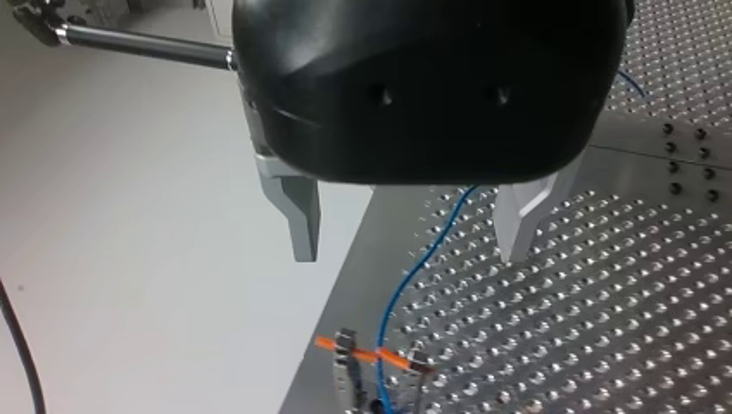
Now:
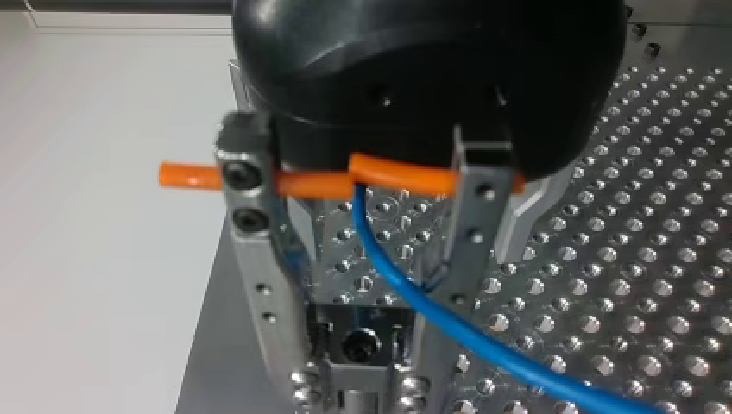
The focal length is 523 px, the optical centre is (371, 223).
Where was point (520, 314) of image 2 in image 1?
[521, 396]
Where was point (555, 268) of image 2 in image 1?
[559, 368]
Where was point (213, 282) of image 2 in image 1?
[321, 321]
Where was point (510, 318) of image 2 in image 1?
[513, 396]
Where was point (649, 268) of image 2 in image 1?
[632, 385]
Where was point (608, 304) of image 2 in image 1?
[590, 404]
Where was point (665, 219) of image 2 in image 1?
[661, 350]
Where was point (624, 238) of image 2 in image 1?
[622, 357]
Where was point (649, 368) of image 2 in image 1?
out of view
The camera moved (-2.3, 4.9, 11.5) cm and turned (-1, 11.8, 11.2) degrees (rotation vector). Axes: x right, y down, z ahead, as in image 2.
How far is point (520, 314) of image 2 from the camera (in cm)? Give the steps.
Same point in image 1: (521, 396)
Lens distortion: small
With the camera's turn undone = (521, 396) rotated by (1, -11.8, -11.2) degrees = (438, 358)
Disparity in x = 438 - 520 = -82 px
Pixels from centre = 438 - 371 = 67 px
Depth = (focal length * move right - pixels from centre * move ahead) / disparity = (523 * (-2.3) - 67 * 11.5) / (-82) = (-1202.9 - 770.5) / (-82) = -1973.4 / (-82) = 24.1 cm
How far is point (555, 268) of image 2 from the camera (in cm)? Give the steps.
Same point in image 1: (559, 368)
Lens distortion: small
With the camera's turn undone = (559, 368) rotated by (1, -11.8, -11.2) degrees = (466, 324)
Disparity in x = 466 - 555 = -89 px
Pixels from centre = 466 - 371 = 95 px
Depth = (focal length * move right - pixels from centre * move ahead) / disparity = (523 * (-2.3) - 95 * 11.5) / (-89) = (-1202.9 - 1092.5) / (-89) = -2295.4 / (-89) = 25.8 cm
